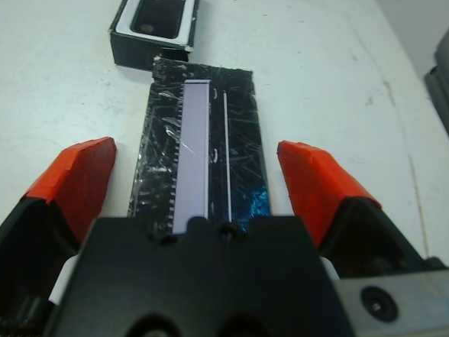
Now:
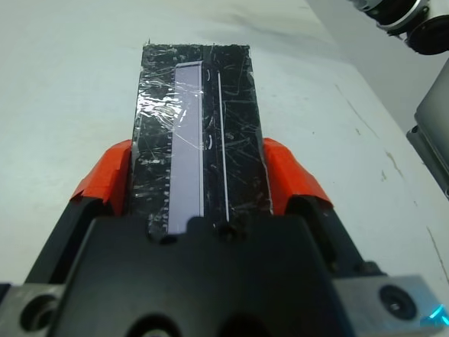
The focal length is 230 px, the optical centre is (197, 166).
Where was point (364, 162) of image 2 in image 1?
[352, 87]
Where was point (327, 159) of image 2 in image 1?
[309, 79]
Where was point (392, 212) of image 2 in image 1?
[368, 136]
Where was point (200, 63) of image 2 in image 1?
moved
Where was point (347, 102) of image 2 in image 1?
[355, 29]
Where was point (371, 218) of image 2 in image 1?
[339, 137]
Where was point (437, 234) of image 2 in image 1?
[418, 166]
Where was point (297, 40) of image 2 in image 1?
out of view
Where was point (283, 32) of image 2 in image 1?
out of view
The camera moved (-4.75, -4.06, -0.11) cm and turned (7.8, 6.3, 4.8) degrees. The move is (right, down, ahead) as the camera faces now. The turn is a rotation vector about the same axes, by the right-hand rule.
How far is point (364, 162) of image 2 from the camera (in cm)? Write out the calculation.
In image 1: (352, 87)
Lens distortion: small
With the camera's turn undone = (352, 87) rotated by (-7.8, -6.3, -4.8) degrees = (308, 114)
Disparity in x = 308 - 364 = -56 px
Pixels from centre = 308 - 197 = 111 px
Depth = (focal length * move right - pixels from centre * move ahead) / disparity = (230 * (-4.75) - 111 * (-0.11)) / (-56) = (-1092.5 - (-12.21)) / (-56) = -1080.29 / (-56) = 19.3 cm
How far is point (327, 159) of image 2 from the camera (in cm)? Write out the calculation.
In image 1: (309, 79)
Lens distortion: small
With the camera's turn undone = (309, 79) rotated by (-7.8, -6.3, -4.8) degrees = (270, 109)
Disparity in x = 270 - 327 = -57 px
Pixels from centre = 270 - 197 = 73 px
Depth = (focal length * move right - pixels from centre * move ahead) / disparity = (230 * (-4.75) - 73 * (-0.11)) / (-57) = (-1092.5 - (-8.03)) / (-57) = -1084.47 / (-57) = 19.0 cm
